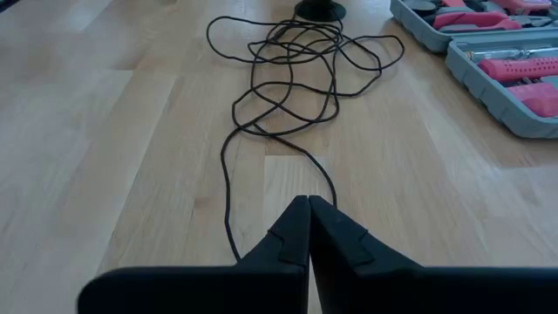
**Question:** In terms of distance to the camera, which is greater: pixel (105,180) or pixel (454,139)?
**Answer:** pixel (454,139)

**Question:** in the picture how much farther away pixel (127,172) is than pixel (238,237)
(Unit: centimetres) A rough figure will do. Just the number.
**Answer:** 3

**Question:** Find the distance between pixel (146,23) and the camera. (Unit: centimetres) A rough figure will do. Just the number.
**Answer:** 33

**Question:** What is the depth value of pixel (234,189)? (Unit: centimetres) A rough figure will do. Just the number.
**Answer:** 18

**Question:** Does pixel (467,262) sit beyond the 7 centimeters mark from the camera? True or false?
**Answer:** True

